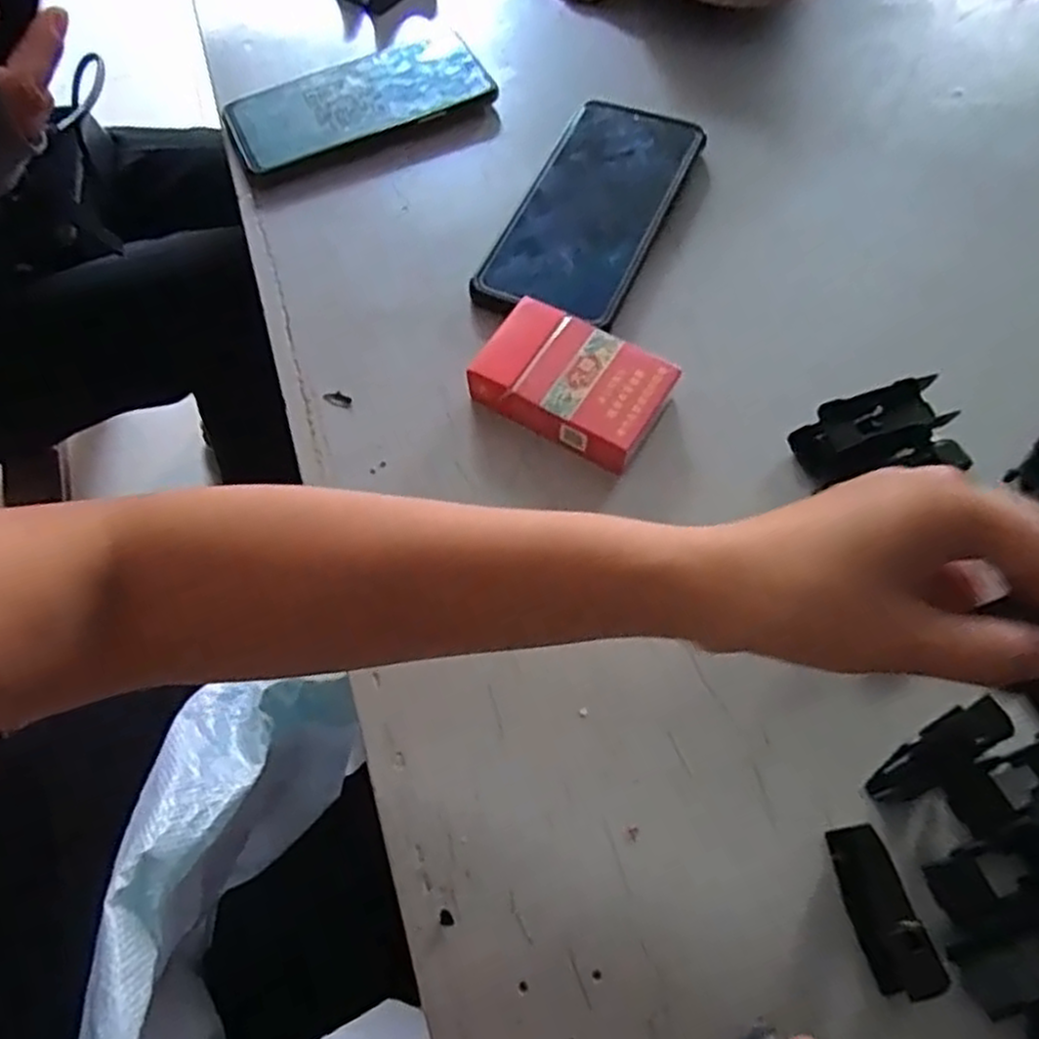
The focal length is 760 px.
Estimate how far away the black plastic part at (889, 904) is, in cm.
26.6
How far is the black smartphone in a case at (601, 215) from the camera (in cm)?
43.0
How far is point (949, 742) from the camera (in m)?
0.29
